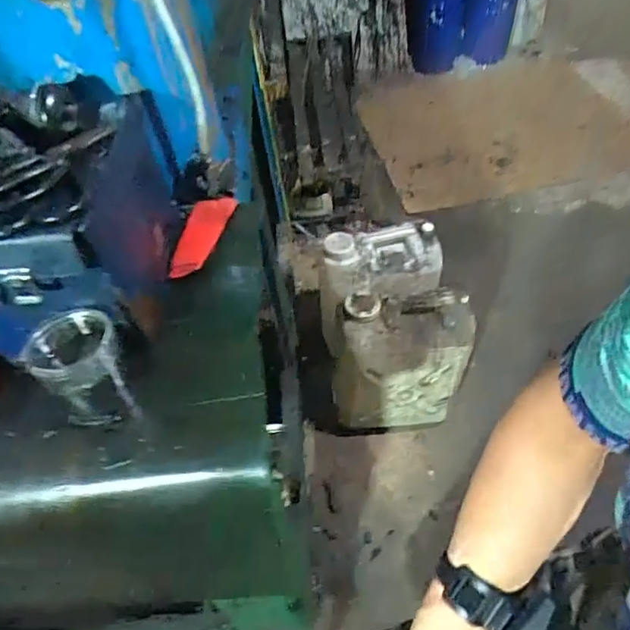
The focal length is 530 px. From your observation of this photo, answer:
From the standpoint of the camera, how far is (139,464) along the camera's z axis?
1.692ft

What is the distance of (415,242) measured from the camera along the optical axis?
149.5 centimetres

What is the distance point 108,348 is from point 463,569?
377mm

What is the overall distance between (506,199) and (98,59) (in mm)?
1950

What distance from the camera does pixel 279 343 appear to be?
1.509m

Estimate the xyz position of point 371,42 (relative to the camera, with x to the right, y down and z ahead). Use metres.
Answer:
(0.261, -1.263, 2.450)

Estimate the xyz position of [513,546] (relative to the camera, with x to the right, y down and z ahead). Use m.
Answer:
(0.162, 0.189, 0.431)

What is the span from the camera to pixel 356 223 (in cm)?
216.9

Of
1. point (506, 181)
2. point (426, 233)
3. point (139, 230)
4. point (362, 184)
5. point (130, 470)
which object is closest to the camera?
point (130, 470)

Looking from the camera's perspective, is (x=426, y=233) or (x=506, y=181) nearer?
(x=426, y=233)

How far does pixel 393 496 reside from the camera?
1399 millimetres

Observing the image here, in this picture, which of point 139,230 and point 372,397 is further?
point 372,397

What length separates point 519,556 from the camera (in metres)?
0.430

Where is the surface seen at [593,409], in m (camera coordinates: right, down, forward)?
(0.188, 0.064, 0.355)

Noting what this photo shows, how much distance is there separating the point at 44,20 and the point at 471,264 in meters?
1.521

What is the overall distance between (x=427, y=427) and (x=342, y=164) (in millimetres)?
1041

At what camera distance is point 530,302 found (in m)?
1.569

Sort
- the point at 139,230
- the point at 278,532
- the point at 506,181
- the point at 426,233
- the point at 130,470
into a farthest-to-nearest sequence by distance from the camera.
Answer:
the point at 506,181, the point at 426,233, the point at 278,532, the point at 139,230, the point at 130,470

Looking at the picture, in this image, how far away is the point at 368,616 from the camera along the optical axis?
4.019ft

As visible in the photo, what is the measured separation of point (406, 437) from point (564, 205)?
127.7 cm

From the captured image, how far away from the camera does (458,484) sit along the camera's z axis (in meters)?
1.396

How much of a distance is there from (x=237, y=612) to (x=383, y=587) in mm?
361

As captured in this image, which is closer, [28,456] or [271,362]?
[28,456]
